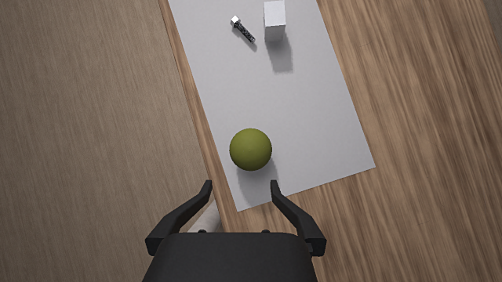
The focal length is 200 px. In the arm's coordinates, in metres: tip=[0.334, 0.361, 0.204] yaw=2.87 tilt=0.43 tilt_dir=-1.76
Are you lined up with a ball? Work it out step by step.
Ball: pixel (250, 150)
Spot straight below the gripper: (248, 168)
Gap right in the image ≈ 0.003 m
Gap up in the image ≈ 0.029 m
Image right, in the arm's axes = (cos(yaw), sin(yaw)) = (cos(2.87), sin(2.87)) = (-0.963, 0.268)
Image up, in the arm's axes = (-sin(yaw), cos(yaw)) = (-0.268, -0.963)
Move = gap right · image right + gap up · image up = 0.003 · (-0.963, 0.268) + 0.029 · (-0.268, -0.963) = (-0.011, -0.027) m
New position = tip + move = (0.334, 0.361) + (-0.011, -0.027) = (0.323, 0.334) m
Length of the move = √((-0.011)² + (-0.027)²) = 0.029 m
Lined up (within 0.02 m)? 0.029 ≥ 0.02, so no
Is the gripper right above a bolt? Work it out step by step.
Bolt: pixel (241, 29)
Spot straight below the gripper: (248, 168)
Gap right in the image ≈ -0.014 m
Gap up in the image ≈ 0.233 m
Image right, in the arm's axes = (cos(yaw), sin(yaw)) = (cos(2.87), sin(2.87)) = (-0.963, 0.268)
Image up, in the arm's axes = (-sin(yaw), cos(yaw)) = (-0.268, -0.963)
Move = gap right · image right + gap up · image up = -0.014 · (-0.963, 0.268) + 0.233 · (-0.268, -0.963) = (-0.049, -0.228) m
New position = tip + move = (0.334, 0.361) + (-0.049, -0.228) = (0.285, 0.133) m
Length of the move = √((-0.049)² + (-0.228)²) = 0.233 m
Lined up (within 0.02 m)? 0.233 ≥ 0.02, so no
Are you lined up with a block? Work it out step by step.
Block: pixel (274, 20)
Spot straight below the gripper: (248, 168)
Gap right in the image ≈ 0.038 m
Gap up in the image ≈ 0.224 m
Image right, in the arm's axes = (cos(yaw), sin(yaw)) = (cos(2.87), sin(2.87)) = (-0.963, 0.268)
Image up, in the arm's axes = (-sin(yaw), cos(yaw)) = (-0.268, -0.963)
Move = gap right · image right + gap up · image up = 0.038 · (-0.963, 0.268) + 0.224 · (-0.268, -0.963) = (-0.097, -0.206) m
New position = tip + move = (0.334, 0.361) + (-0.097, -0.206) = (0.237, 0.155) m
Length of the move = √((-0.097)² + (-0.206)²) = 0.228 m
Lined up (within 0.02 m)? 0.228 ≥ 0.02, so no
